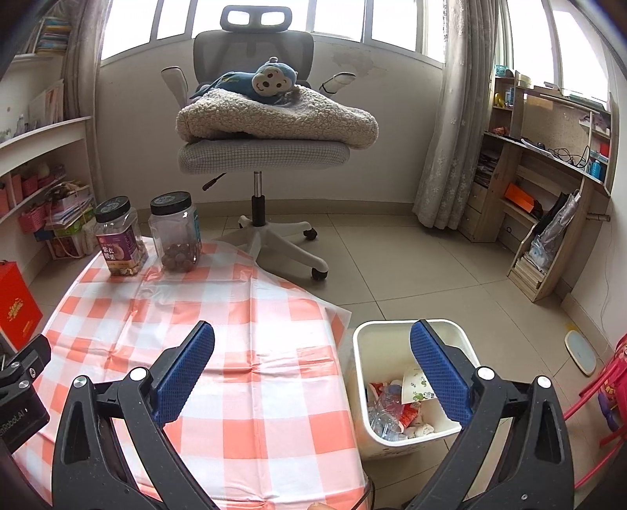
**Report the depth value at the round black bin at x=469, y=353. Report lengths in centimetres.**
Can't see any round black bin.

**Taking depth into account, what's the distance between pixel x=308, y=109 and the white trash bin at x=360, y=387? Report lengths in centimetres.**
Approx. 61.3 cm.

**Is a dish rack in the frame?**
No.

